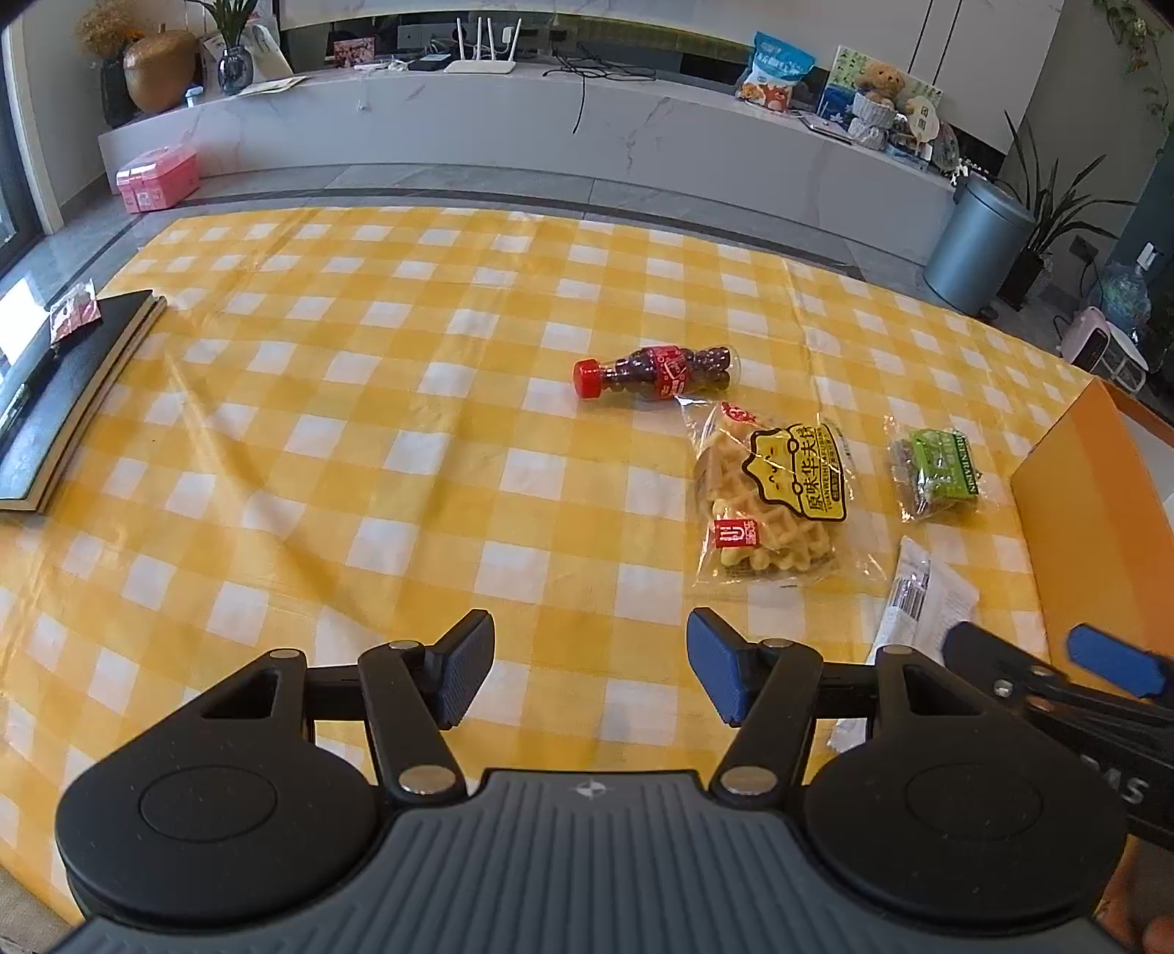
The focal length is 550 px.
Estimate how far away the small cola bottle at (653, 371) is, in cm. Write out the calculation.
Physical size ~ 2.9 cm
Edges: (653, 346), (653, 398)
Apparent size = 398 - 346 = 52 px
Distance from the camera = focal length * physical size / apparent size = 550 * 2.9 / 52 = 30.7 cm
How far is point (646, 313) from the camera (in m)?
0.37
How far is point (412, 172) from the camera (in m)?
1.36
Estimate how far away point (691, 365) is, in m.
0.31
